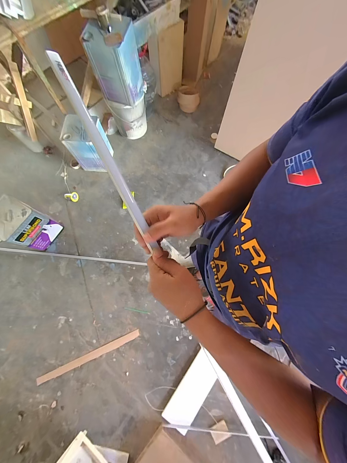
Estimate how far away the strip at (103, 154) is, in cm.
27.5
